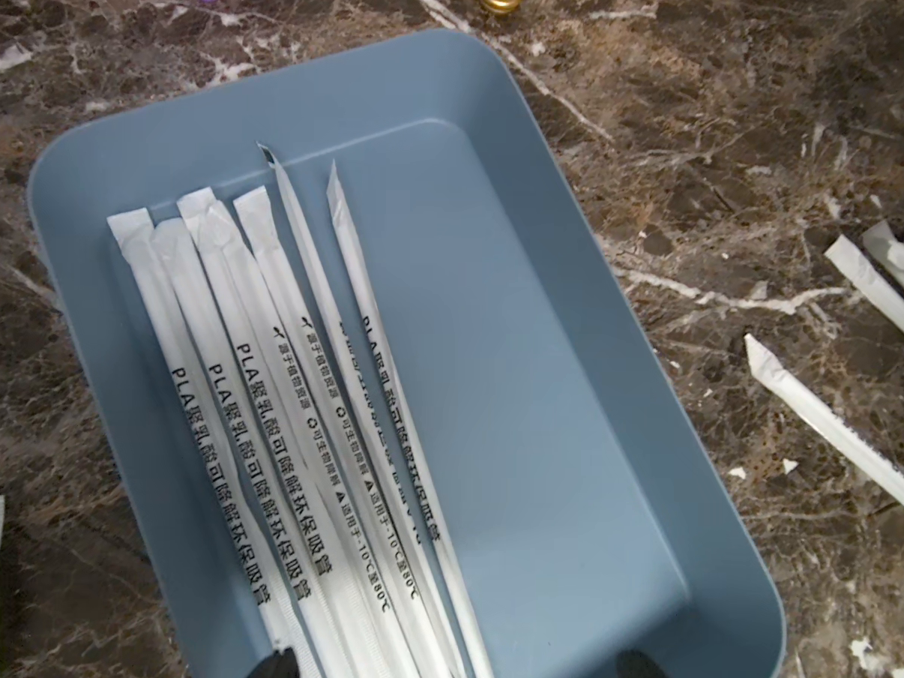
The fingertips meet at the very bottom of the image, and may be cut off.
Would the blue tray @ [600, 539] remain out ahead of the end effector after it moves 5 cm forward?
Yes.
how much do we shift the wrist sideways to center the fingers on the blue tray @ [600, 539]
About 6.7 cm right.
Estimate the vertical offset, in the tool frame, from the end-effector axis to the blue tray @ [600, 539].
Go 6.4 cm down.
